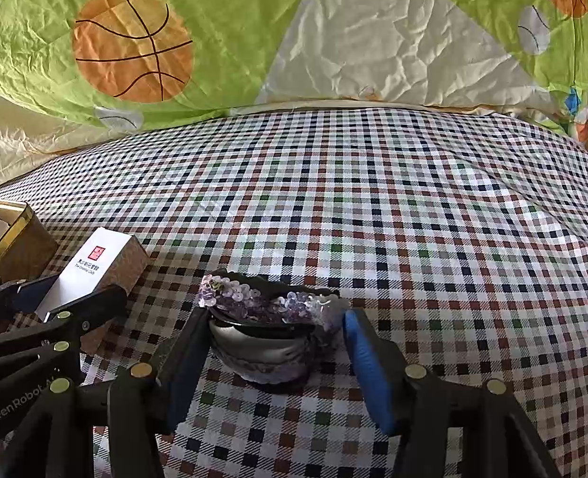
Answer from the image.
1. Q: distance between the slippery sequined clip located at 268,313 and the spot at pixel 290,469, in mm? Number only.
70
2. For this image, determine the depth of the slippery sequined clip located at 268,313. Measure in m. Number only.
0.117
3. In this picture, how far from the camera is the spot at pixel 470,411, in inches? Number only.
2.4
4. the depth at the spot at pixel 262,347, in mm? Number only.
100
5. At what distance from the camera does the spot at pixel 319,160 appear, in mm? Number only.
243
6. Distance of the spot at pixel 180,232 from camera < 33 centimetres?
Yes.
